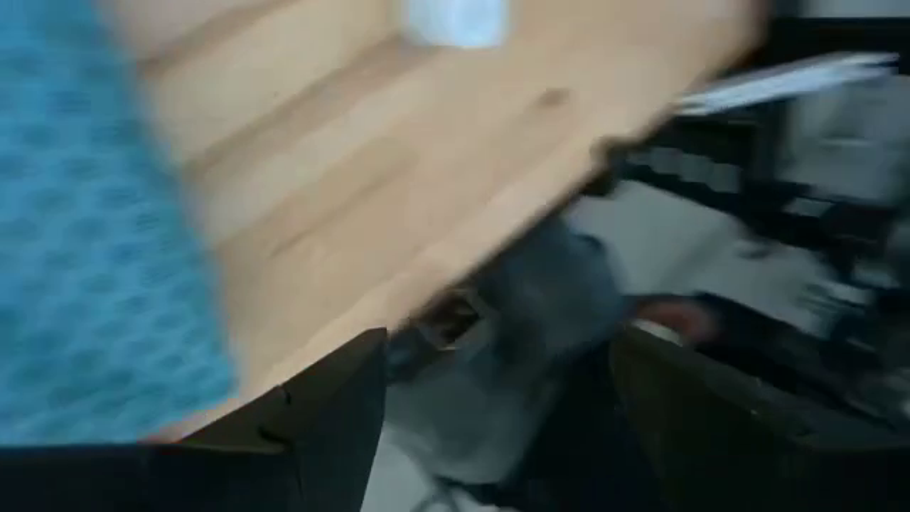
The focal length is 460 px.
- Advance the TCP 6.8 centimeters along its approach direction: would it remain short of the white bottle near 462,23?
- yes
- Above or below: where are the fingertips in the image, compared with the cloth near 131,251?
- below
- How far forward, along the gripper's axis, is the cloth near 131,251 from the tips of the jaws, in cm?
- 8.7 centimeters
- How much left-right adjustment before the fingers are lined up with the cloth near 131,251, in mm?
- left: 149 millimeters
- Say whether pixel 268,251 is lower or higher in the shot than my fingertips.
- higher
